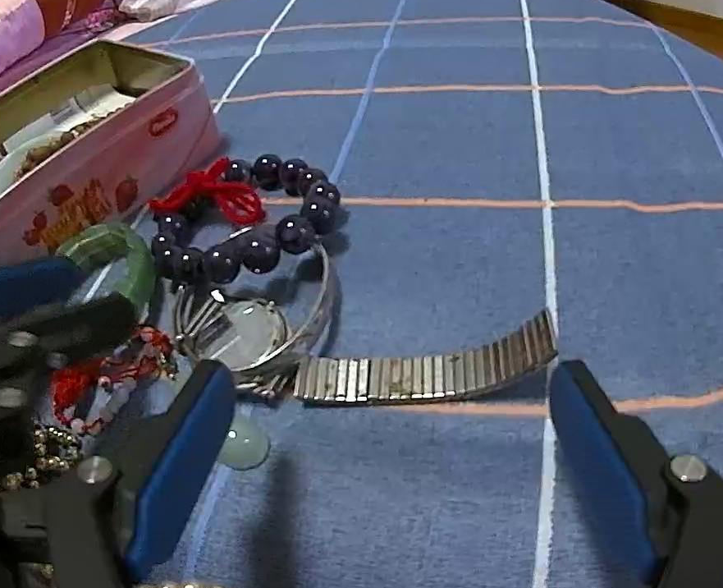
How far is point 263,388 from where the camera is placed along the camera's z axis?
150mm

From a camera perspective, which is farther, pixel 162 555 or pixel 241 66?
pixel 241 66

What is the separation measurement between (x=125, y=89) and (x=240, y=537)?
30.8cm

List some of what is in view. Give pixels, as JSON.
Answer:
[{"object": "watch band", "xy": [427, 373]}]

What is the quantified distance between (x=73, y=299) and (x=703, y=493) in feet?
0.73

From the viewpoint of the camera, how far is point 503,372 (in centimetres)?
13.8

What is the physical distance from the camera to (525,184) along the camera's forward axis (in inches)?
7.67

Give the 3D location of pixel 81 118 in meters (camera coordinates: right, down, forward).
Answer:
(-0.196, -0.115, 0.294)

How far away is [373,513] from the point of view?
125 mm

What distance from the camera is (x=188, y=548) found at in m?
0.12

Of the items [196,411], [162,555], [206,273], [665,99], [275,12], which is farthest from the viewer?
[275,12]

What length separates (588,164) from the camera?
19.5cm

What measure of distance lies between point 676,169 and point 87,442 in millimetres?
254

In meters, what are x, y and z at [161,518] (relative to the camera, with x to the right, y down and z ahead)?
(-0.033, 0.038, 0.074)

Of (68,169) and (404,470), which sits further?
(68,169)

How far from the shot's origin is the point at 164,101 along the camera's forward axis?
209 mm

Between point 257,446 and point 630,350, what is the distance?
11.6cm

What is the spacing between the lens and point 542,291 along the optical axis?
16.1cm
